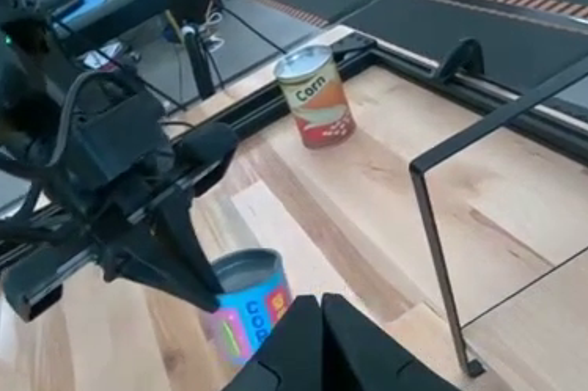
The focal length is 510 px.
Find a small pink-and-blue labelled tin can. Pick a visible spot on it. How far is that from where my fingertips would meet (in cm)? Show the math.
Where the fingertips would meet: at (311, 320), depth ≈ 10.9 cm
Small pink-and-blue labelled tin can: at (255, 300), depth ≈ 33.7 cm
Forward = object depth - fingertip depth = 33.7 - 10.9 = 22.8 cm
Right of the fingertips ≈ -1.5 cm
Down from the fingertips ≈ 2.5 cm
Total distance = √(forward² + right² + down²) = √(22.8² + (-1.5)² + 2.5²) = 23.0 cm
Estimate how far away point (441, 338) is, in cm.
37.2
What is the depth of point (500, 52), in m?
2.256
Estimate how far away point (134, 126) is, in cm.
29.6
